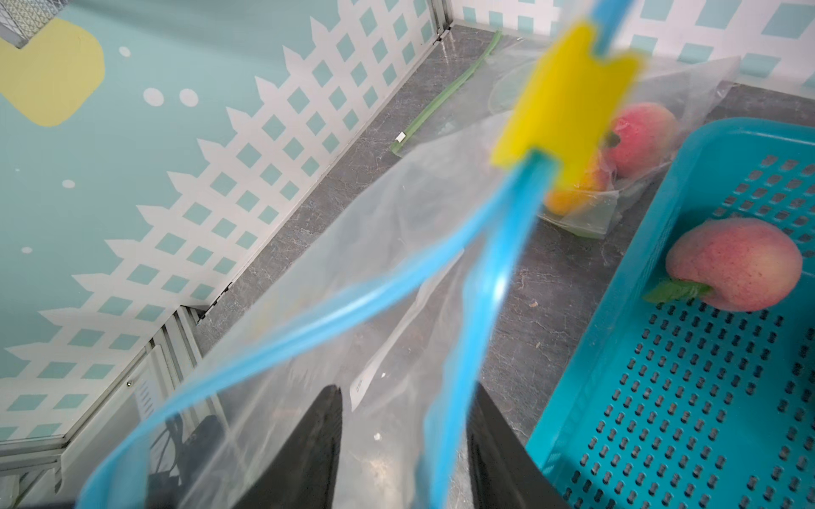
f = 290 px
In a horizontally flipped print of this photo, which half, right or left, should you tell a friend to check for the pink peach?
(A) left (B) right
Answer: A
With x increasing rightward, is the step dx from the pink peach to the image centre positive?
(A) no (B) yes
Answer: A
